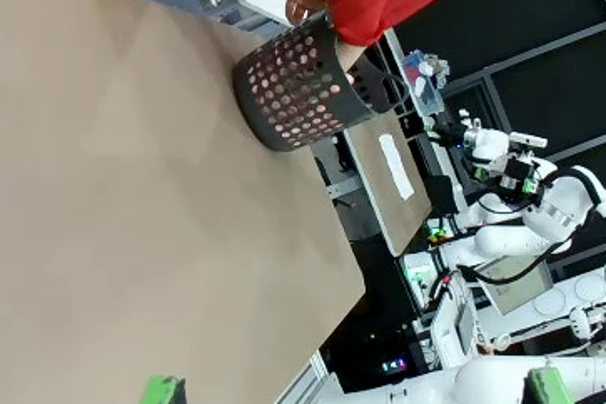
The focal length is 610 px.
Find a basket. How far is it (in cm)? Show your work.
Pixel: (297, 92)
Edge pixels: (275, 38), (330, 133)
Apparent size = √((330 − 275)² + (133 − 38)²) = 110 px
Real size ≈ 18.3 cm
Depth = focal length × real size ÷ apparent size = 610 × 18.3 ÷ 110 = 101.5 cm
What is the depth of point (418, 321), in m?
2.213
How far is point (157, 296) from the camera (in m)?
0.613
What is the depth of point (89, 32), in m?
0.642
